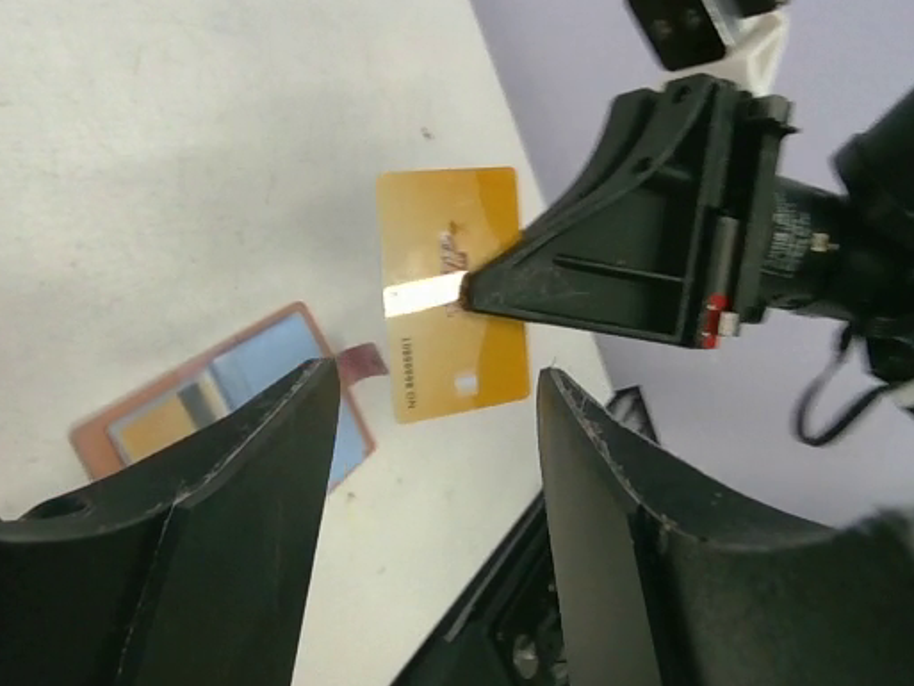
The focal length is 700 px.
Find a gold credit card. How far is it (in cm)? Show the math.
Location: (458, 362)
Endpoints: (445, 171), (461, 413)
Apparent size = sqrt((461 - 445)^2 + (413 - 171)^2) = 243 px
Real size: about 8.4 cm
Depth = focal length * real size / apparent size = 700 * 8.4 / 243 = 24.2 cm
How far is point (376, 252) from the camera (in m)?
0.498
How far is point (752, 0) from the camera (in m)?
0.264
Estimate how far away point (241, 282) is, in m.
0.391
